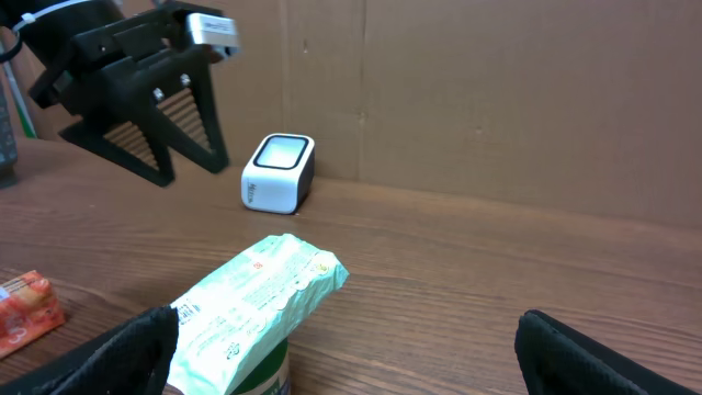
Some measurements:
Looking down the gripper's axis, the fingertips are behind the small orange box at (30,308) by 16.1 centimetres.
Seen from the wrist camera, the pale blue packet at (247,305) is offset from the fingertips by 5.7 centimetres to the left.
To be in line with the small orange box at (30,308), the fingertips should slide 27.3 centimetres to the left.
The barcode at (189,311) lies to the gripper's left.
Counting only the direction the gripper points, the barcode at (189,311) is ahead of the jaw tips by 8.1 centimetres.
